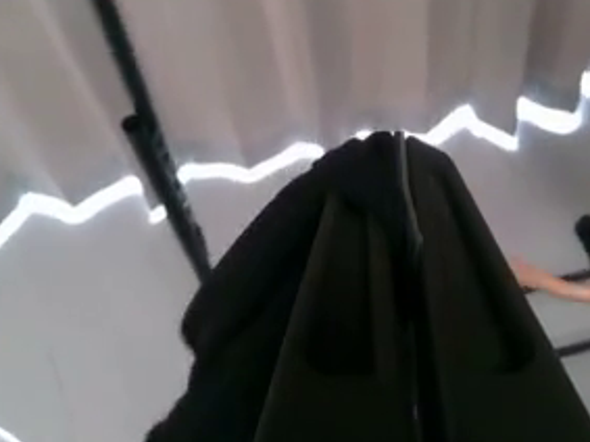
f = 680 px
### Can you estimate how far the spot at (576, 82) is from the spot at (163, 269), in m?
1.01 metres

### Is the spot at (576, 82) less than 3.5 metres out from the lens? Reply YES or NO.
YES

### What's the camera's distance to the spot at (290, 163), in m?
1.57 metres

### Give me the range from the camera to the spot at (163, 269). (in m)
1.46 metres

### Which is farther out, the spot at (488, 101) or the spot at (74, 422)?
the spot at (488, 101)

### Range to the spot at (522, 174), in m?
1.49 metres

